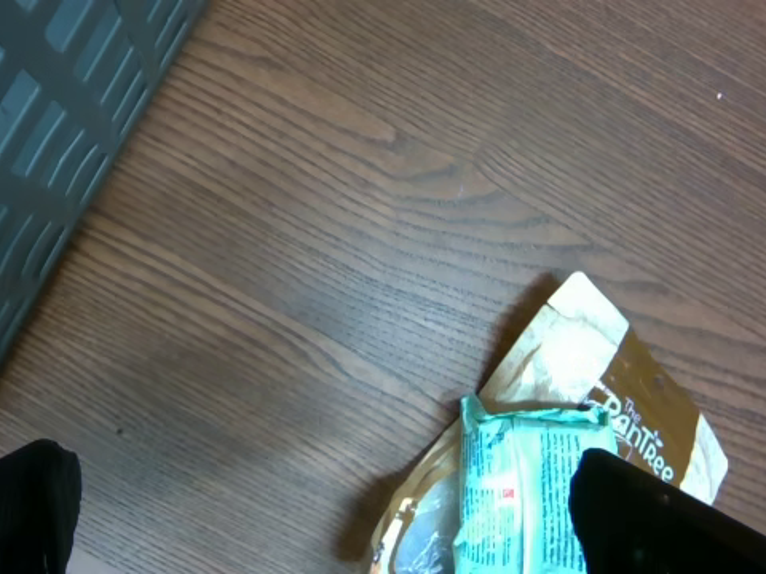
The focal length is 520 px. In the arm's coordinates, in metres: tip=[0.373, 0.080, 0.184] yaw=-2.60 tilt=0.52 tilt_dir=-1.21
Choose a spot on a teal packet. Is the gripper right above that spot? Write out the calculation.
Teal packet: pixel (522, 447)
Where the gripper would land: (284, 367)
Gap right in the picture ≈ 0.114 m
Gap up in the picture ≈ -0.034 m
Picture right, in the arm's axes = (cos(yaw), sin(yaw)) = (cos(-2.60), sin(-2.60)) = (-0.857, -0.516)
Picture up, in the arm's axes = (-sin(yaw), cos(yaw)) = (0.516, -0.857)
Move = gap right · picture right + gap up · picture up = 0.114 · (-0.857, -0.516) + (-0.034) · (0.516, -0.857) = (-0.115, -0.030) m
Target = tip + move = (0.373, 0.080) + (-0.115, -0.030) = (0.258, 0.050) m
Distance to move = √((-0.115)² + (-0.030)²) = 0.119 m
Lined up (within 0.02 m)? 0.119 ≥ 0.02, so no
